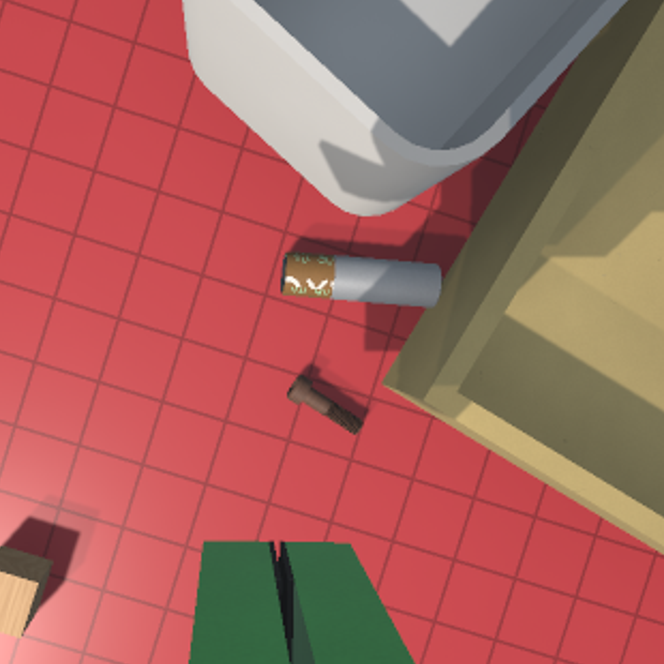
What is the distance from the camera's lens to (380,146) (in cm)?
15.1

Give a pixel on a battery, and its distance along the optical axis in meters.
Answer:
[360, 279], 0.206 meters

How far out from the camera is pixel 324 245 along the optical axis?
21.8cm

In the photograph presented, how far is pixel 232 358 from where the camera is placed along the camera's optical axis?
0.699 ft

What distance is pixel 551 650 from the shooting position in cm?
23.5

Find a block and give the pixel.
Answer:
[9,592]

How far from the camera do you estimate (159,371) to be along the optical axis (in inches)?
8.22

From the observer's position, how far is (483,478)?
0.229 m

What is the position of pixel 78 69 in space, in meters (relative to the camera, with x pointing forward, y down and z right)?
(0.202, -0.087, -0.084)

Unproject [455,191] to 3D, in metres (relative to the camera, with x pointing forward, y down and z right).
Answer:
(0.226, -0.048, 0.040)

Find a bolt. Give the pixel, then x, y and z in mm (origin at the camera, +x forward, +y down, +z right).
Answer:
(322, 403), at (211, 23, -4)

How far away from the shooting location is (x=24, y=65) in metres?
0.199

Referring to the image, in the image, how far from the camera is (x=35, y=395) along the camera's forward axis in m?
0.202
